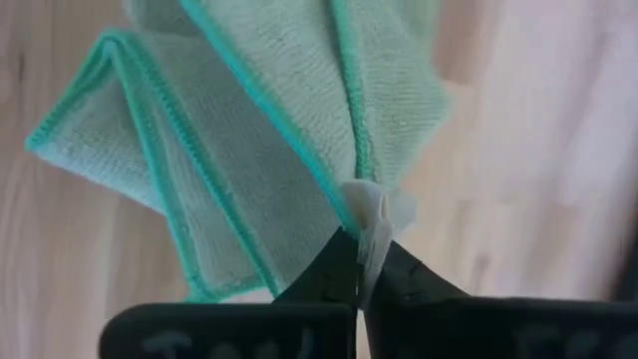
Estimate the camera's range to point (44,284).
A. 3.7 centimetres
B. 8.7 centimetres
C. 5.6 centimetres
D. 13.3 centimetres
D
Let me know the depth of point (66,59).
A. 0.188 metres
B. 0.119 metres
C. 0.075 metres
B
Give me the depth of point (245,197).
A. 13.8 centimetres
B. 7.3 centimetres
A
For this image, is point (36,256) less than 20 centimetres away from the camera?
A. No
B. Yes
B
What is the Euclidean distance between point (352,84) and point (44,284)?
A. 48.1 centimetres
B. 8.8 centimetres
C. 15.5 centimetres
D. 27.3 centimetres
C
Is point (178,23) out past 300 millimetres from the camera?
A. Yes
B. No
B
